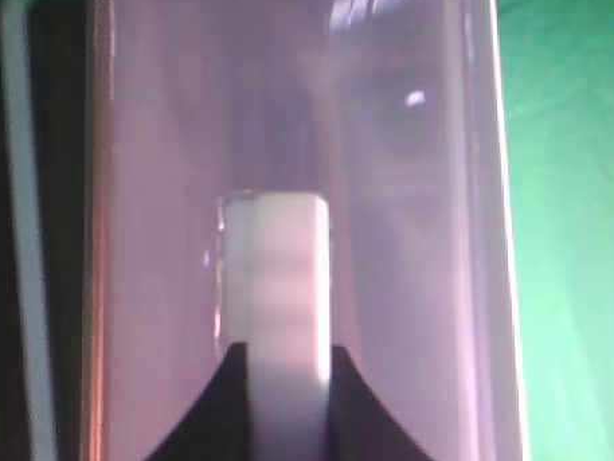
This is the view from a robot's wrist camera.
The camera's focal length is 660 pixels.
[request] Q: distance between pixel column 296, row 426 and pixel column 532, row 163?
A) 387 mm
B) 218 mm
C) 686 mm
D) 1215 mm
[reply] A
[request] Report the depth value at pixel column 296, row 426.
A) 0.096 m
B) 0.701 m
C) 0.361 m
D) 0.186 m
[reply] A
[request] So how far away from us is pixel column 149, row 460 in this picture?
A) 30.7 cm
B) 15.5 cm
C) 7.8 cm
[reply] C
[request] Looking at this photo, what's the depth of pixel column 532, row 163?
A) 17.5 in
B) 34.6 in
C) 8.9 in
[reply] A
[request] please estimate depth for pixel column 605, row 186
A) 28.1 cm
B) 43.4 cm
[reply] B
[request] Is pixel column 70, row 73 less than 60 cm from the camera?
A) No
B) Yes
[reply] B
